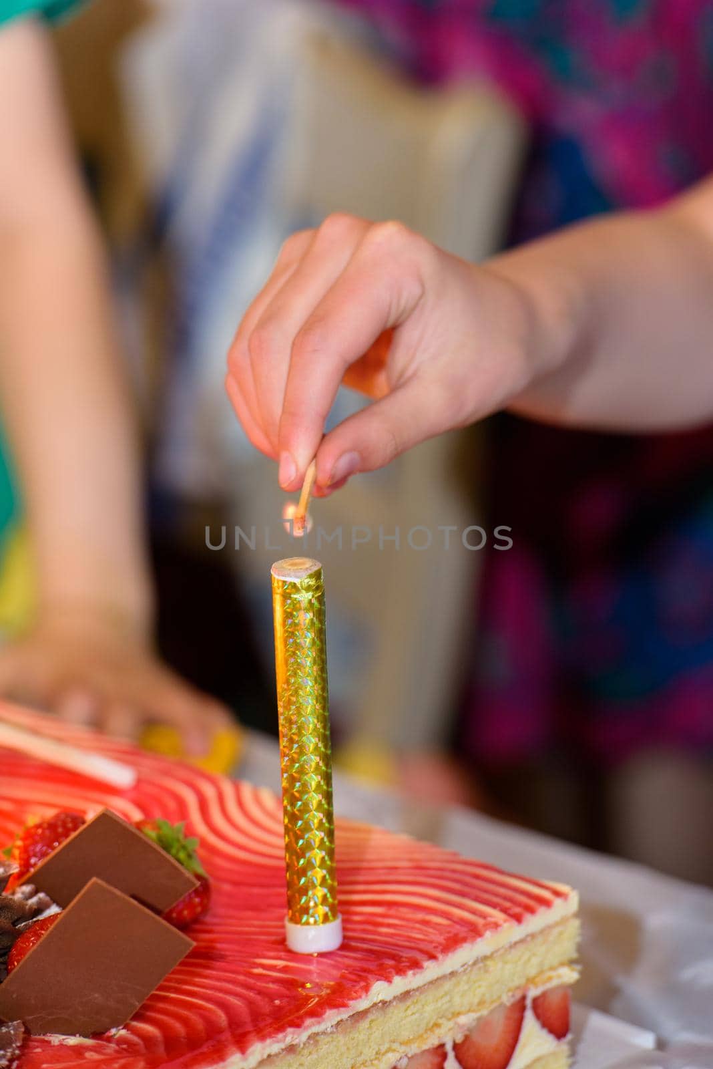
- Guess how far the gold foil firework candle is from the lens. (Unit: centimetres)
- Approx. 59.1 centimetres
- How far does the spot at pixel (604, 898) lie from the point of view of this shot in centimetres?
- Approx. 77.4 centimetres
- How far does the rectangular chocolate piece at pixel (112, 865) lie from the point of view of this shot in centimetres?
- Approx. 60.5 centimetres
